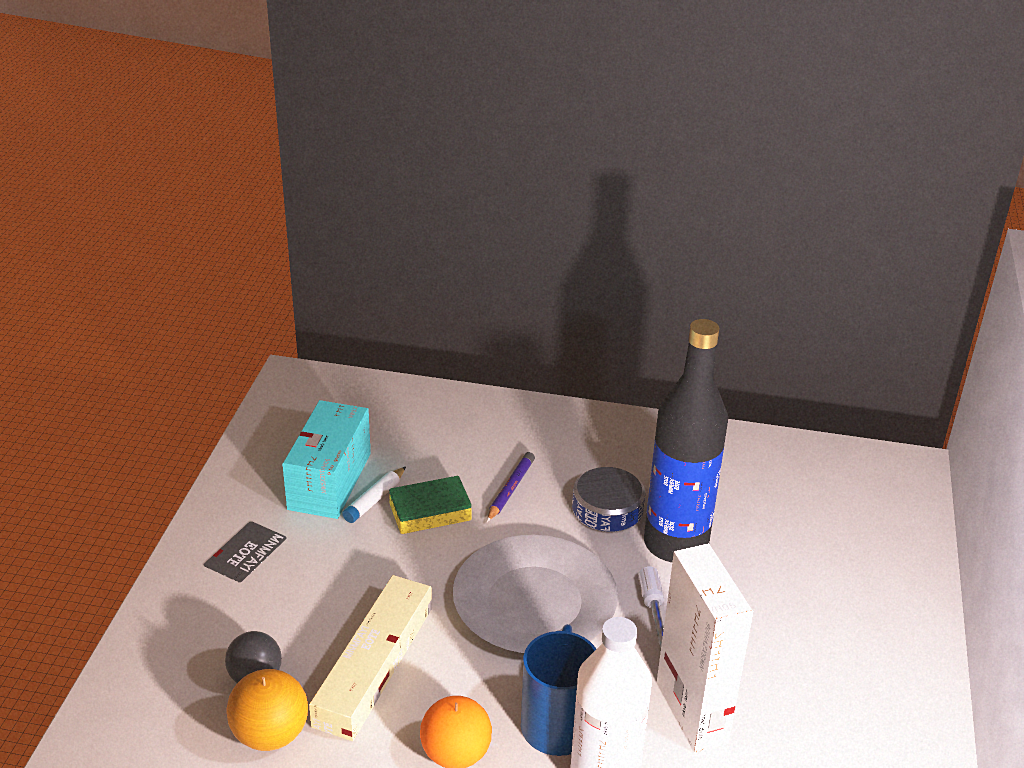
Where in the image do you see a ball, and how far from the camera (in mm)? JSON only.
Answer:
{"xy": [252, 654], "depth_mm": 1353}

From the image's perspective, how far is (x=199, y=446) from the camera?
270.2cm

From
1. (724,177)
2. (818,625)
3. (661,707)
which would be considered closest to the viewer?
(661,707)

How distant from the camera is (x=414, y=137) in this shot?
5.769ft

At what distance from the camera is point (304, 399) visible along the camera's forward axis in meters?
1.774

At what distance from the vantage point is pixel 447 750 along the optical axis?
1.274 meters

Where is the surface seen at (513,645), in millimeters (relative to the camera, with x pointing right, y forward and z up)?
(2, 1421, -275)

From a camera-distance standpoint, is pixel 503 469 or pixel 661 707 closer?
pixel 661 707

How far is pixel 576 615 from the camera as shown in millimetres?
1472

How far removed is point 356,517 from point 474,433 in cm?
21.9

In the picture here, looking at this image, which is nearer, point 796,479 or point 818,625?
point 818,625

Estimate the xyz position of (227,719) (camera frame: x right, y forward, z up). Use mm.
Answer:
(-284, 1353, -335)

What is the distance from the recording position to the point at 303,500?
5.202 feet

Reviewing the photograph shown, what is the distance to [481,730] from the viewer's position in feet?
4.215

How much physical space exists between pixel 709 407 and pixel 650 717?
0.326m

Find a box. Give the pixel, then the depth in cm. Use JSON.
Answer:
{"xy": [327, 459], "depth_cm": 156.6}

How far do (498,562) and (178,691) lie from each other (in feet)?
1.225

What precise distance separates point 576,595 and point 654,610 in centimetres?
8.9

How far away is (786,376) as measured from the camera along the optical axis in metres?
1.862
